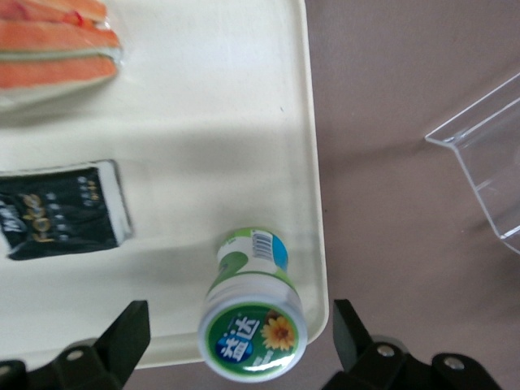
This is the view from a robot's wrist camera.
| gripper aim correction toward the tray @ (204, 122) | 2.9 cm to the left, 9.4 cm up |
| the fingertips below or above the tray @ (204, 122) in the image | below |
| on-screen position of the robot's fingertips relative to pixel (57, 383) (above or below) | above |
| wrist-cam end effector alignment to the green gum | 0.5 cm to the right, 0.0 cm down |
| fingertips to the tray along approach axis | 5.9 cm |
